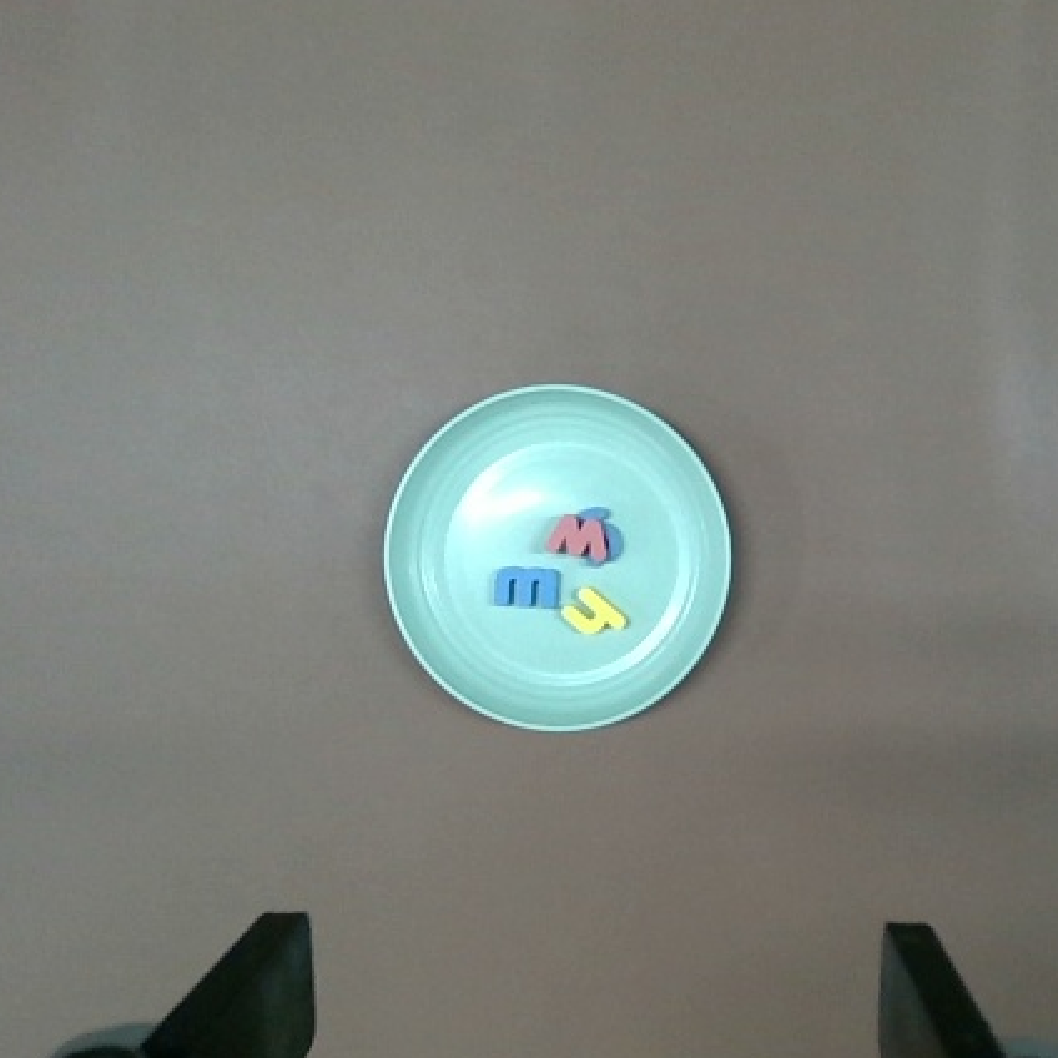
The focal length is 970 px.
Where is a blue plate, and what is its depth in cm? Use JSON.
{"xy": [555, 530], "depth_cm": 57.3}
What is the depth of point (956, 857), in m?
0.600
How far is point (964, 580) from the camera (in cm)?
58.6
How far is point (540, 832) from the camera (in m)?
0.598
